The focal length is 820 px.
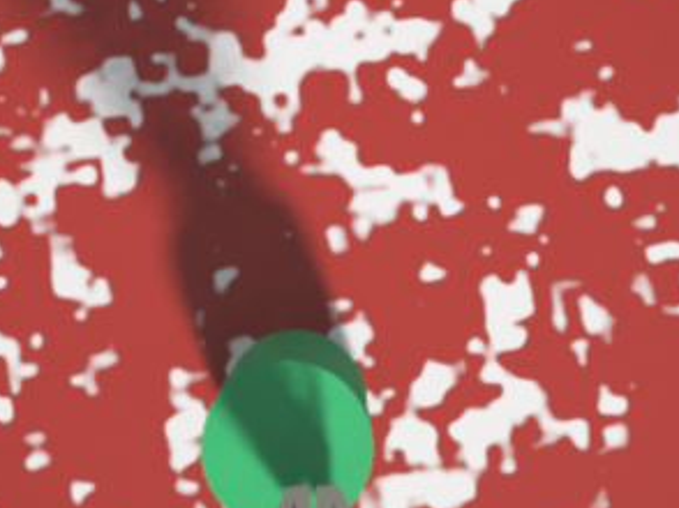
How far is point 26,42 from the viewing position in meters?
0.151

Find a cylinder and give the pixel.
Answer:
(287, 426)

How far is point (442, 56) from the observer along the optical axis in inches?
5.96

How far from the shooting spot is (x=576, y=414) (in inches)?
6.19

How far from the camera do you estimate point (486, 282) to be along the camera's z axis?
0.155 metres

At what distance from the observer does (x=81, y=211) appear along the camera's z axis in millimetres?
154
